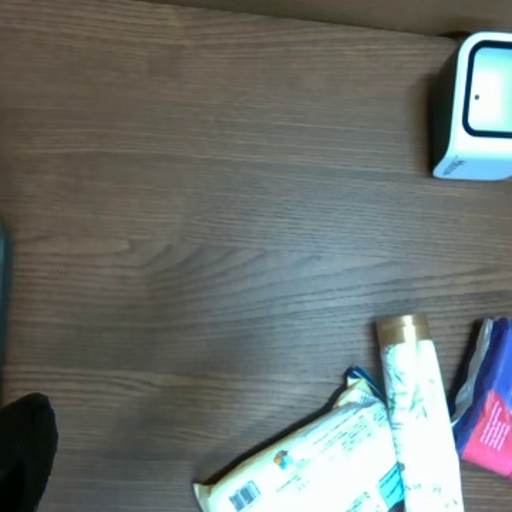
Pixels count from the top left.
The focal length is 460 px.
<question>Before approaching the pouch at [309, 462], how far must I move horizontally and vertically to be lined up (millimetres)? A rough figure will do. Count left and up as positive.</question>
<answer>-17, -262</answer>
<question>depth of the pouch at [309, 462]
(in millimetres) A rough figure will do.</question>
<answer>397</answer>
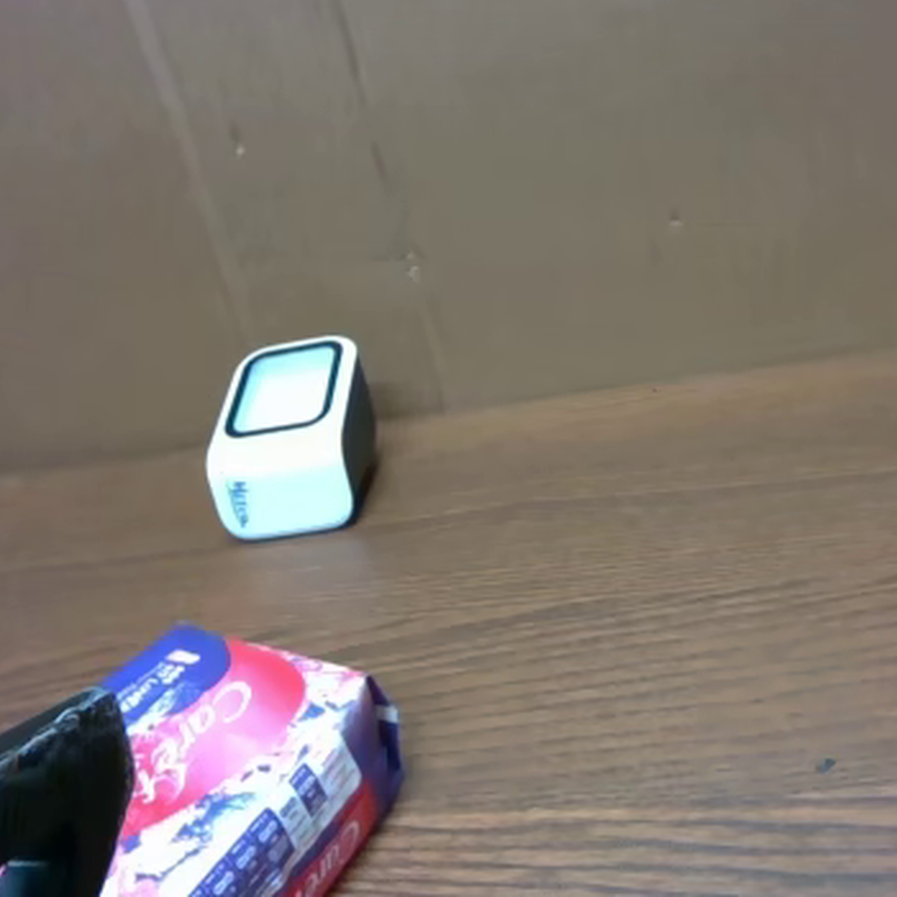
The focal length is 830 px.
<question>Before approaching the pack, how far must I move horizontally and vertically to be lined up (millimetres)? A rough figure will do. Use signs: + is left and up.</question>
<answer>+98, -145</answer>
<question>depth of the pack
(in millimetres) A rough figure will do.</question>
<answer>281</answer>
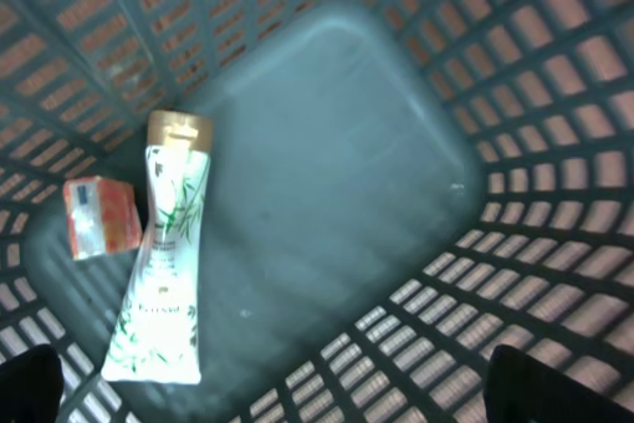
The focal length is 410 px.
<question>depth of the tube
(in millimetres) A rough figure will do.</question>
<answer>290</answer>
